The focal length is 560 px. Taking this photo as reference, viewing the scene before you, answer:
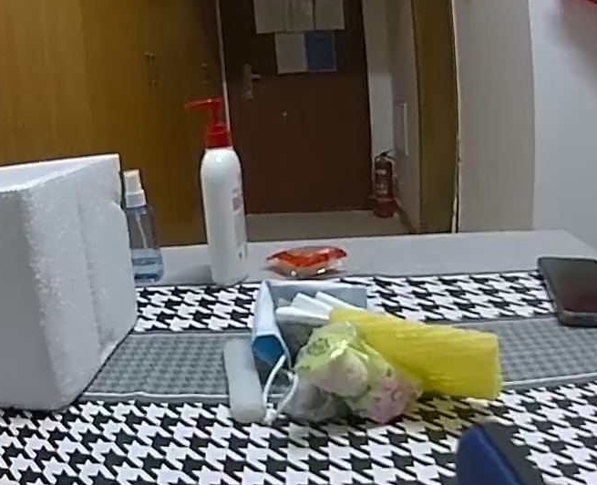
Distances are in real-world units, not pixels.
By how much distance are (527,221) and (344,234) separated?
208.9cm

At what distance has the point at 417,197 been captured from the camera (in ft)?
10.309

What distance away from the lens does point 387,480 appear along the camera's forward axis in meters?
0.289

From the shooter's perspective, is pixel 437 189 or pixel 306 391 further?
pixel 437 189

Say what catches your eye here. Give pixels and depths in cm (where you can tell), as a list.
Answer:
- foam box (4, 290): 33.2 cm
- white cable (280, 386)
- pump bottle (223, 209): 58.2 cm
- phone (581, 290): 50.5 cm

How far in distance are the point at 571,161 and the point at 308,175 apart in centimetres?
282.8

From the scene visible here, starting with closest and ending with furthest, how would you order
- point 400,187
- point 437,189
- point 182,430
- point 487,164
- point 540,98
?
point 182,430 < point 540,98 < point 487,164 < point 437,189 < point 400,187

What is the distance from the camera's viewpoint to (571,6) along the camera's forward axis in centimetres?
133.4

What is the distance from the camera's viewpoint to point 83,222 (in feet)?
1.311

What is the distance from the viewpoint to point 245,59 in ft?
12.974

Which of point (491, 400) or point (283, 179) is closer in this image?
point (491, 400)

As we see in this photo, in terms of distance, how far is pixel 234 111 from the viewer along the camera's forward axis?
4.058m

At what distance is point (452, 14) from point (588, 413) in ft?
6.948

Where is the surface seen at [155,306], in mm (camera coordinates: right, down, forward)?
(-146, 66, 556)

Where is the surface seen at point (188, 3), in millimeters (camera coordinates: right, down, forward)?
(-591, -1364, 2924)

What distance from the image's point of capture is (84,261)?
1.301 ft

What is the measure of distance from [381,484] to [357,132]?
392.9 centimetres

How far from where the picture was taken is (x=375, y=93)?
3.995 m
